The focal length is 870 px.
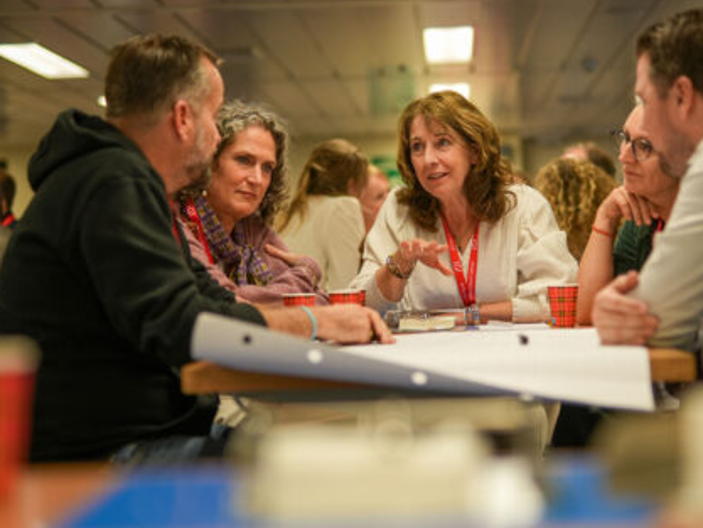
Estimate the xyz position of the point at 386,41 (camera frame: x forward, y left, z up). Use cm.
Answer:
(773, -32, 200)

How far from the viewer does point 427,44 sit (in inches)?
312

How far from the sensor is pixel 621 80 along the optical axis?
9467 millimetres

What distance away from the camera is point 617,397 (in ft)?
4.29

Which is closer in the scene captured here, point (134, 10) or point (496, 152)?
point (496, 152)

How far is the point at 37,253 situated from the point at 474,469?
122 centimetres

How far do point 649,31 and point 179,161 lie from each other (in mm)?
1119

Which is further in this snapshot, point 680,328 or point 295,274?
point 295,274

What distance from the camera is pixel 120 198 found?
1.59 m

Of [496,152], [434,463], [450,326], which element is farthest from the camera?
[496,152]

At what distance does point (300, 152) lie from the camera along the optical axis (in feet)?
43.9

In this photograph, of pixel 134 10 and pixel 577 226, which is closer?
pixel 577 226

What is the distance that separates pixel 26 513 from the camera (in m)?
0.73

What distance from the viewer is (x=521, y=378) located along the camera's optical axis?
1354 mm

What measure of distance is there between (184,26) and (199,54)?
212 inches

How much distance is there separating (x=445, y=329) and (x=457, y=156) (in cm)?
91

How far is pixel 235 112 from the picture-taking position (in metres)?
3.24

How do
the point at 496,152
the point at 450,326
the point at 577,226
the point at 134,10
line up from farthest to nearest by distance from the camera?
the point at 134,10, the point at 577,226, the point at 496,152, the point at 450,326

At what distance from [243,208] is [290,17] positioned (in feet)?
14.1

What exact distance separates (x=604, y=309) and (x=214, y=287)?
111cm

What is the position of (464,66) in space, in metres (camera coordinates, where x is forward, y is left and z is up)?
(8.82, -1.16, 2.03)

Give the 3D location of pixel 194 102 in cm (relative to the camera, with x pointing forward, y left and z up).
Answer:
(201, 36, 37)

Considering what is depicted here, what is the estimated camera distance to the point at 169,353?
1520 mm
